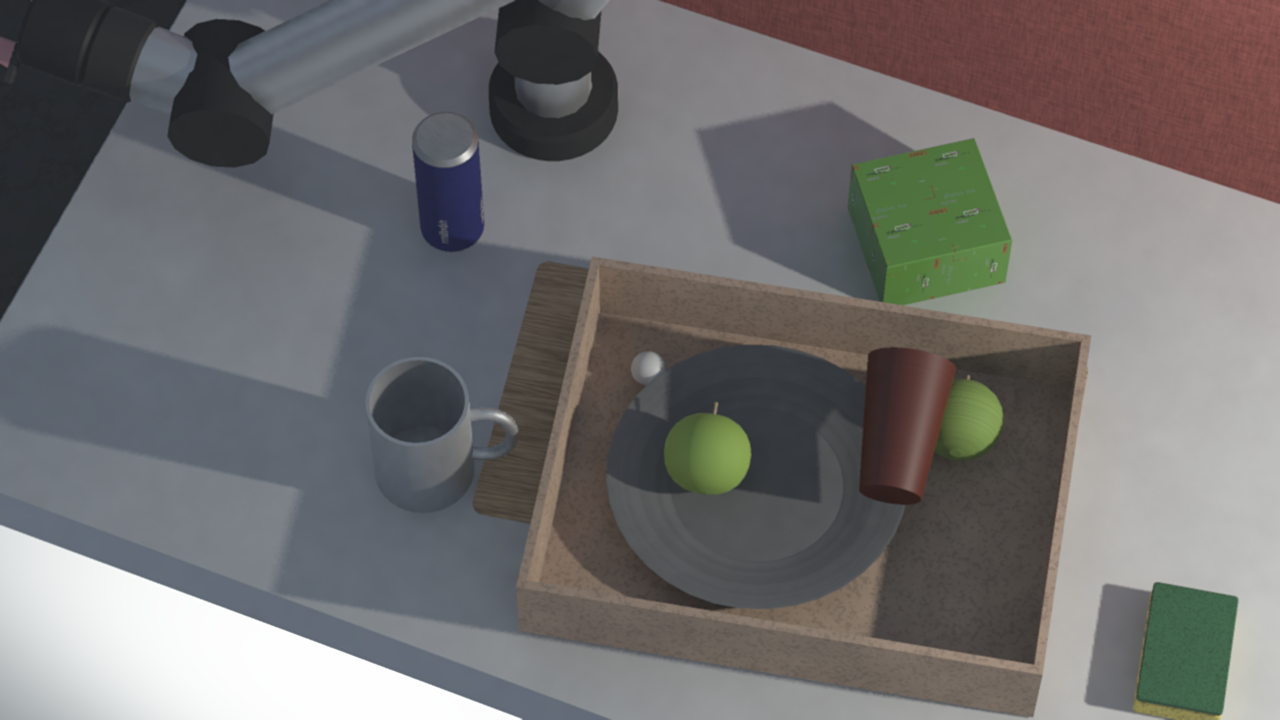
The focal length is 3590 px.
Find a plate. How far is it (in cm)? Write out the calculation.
Position in the image: (783, 492)
Edge pixels: (617, 522), (861, 442)
Span in pixels = sqrt((861 - 617)^2 + (522 - 442)^2) = 257 px
Physical span ≈ 20.8 cm
Depth = focal length * physical span / span in pixels = 3590 * 20.8 / 257 = 290.6 cm
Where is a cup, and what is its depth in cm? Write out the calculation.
Position in the image: (902, 422)
Edge pixels: (877, 500), (915, 349)
Span in pixels = sqrt((915 - 877)^2 + (500 - 349)^2) = 156 px
Physical span ≈ 12.0 cm
Depth = focal length * physical span / span in pixels = 3590 * 12.0 / 156 = 276.2 cm
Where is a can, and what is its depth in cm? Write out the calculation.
Position in the image: (448, 181)
Edge pixels: (416, 184), (480, 179)
Span in pixels = sqrt((480 - 416)^2 + (184 - 179)^2) = 64 px
Physical span ≈ 5.1 cm
Depth = focal length * physical span / span in pixels = 3590 * 5.1 / 64 = 286.1 cm
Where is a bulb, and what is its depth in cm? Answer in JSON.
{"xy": [647, 367], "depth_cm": 286.3}
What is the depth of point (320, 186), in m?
2.988
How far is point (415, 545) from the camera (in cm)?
281.7
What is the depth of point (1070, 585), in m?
2.798
